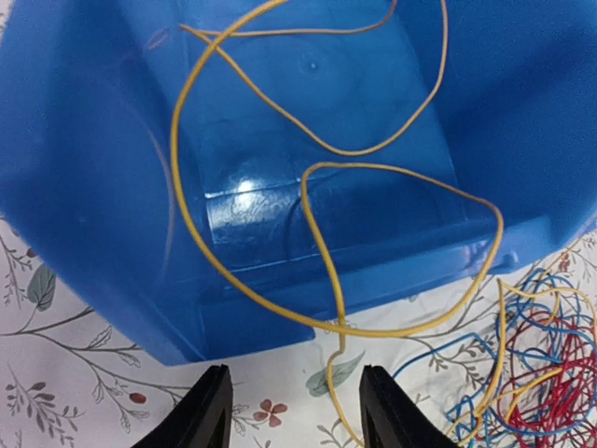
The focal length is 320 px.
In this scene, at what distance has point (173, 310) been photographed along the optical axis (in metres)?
0.060

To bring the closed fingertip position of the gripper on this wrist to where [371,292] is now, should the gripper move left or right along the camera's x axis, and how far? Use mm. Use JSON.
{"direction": "right", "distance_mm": 20}

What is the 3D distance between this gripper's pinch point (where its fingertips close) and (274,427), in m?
0.057

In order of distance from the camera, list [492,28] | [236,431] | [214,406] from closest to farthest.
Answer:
1. [214,406]
2. [492,28]
3. [236,431]

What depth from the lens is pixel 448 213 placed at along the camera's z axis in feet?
0.484

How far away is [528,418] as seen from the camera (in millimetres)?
147

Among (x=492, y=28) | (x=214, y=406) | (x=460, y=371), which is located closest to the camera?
(x=214, y=406)

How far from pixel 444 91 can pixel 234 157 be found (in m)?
0.111

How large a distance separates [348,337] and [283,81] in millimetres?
125

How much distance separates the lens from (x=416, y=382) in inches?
5.52

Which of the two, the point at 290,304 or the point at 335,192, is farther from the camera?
the point at 335,192

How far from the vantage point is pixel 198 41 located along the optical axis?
14.2cm

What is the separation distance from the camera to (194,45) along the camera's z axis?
0.463 ft

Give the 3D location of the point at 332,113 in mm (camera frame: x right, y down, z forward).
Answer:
(18, -51, 146)

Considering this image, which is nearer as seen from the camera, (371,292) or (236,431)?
(371,292)

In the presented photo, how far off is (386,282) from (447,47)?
0.125 m

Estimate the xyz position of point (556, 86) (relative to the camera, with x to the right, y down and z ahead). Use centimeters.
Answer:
(9.3, -4.7, 8.0)

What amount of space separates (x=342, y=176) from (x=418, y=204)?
0.040 meters

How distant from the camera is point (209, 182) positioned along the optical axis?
0.133 metres

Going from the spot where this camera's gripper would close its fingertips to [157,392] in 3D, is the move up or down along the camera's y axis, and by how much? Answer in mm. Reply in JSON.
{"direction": "down", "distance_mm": 27}

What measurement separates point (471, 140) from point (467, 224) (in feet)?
0.137

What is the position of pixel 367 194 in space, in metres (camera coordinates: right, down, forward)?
(0.033, -0.012, 0.143)

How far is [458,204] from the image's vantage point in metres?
0.149

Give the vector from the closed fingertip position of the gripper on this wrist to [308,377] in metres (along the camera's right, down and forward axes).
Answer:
(0.005, 0.020, 0.040)

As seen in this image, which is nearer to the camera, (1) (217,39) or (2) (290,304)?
(2) (290,304)

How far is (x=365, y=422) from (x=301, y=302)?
0.158 ft

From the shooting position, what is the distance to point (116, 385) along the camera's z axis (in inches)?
4.67
